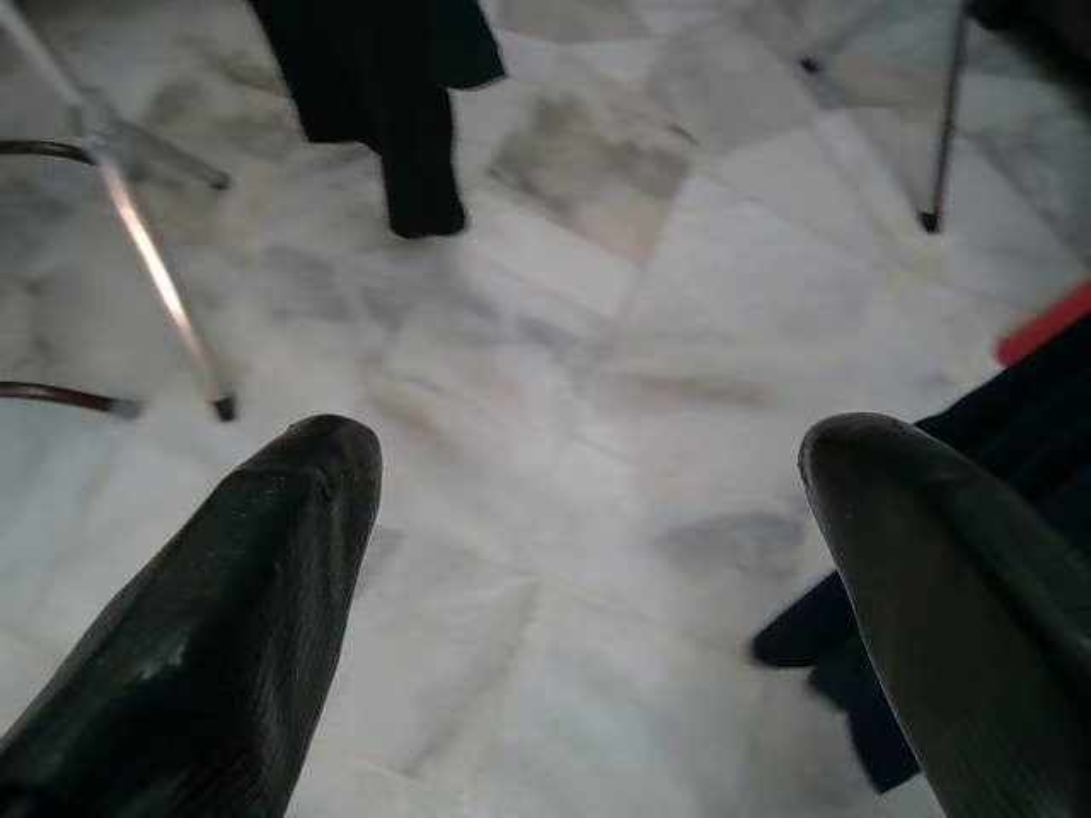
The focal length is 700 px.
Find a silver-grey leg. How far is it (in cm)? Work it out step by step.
Location: (202, 357)
Endpoints: (103, 152), (232, 417)
Apparent size = sqrt((232 - 103)**2 + (417 - 152)**2) = 295 px
True size ~ 34.3 cm
Distance = focal length * true size / apparent size = 700 * 34.3 / 295 = 81.4 cm
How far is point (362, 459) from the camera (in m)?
0.091
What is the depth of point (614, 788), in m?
0.746
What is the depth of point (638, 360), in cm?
96.6
